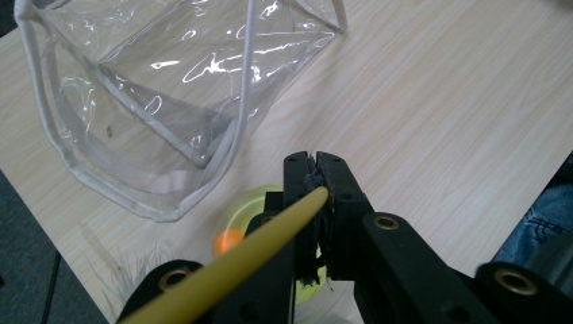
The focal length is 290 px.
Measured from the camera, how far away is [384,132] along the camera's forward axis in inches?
12.89

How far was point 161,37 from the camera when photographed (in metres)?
0.38

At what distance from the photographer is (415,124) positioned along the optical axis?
0.33 meters

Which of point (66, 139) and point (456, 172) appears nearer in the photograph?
point (66, 139)

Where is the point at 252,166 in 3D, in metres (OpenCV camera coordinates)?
(-0.037, 0.005, 0.318)

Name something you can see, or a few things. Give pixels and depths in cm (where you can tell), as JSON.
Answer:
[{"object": "bag", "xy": [168, 101], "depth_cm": 34.4}, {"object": "bowl", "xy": [253, 203]}]

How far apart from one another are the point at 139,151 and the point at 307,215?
301 millimetres

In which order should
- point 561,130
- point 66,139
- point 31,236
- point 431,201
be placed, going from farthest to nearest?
point 31,236, point 561,130, point 431,201, point 66,139

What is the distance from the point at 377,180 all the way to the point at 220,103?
0.644 feet

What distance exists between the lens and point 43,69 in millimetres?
192

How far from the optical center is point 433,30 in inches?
14.63

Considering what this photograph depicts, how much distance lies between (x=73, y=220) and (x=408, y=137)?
1.211ft

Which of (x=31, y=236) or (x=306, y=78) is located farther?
(x=31, y=236)

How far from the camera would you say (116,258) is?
0.29 m

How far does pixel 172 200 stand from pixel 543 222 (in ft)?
1.33

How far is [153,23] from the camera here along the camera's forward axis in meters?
0.39

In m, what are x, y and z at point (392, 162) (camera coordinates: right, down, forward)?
(0.114, 0.000, 0.316)

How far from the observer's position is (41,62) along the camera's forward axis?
18.8 cm
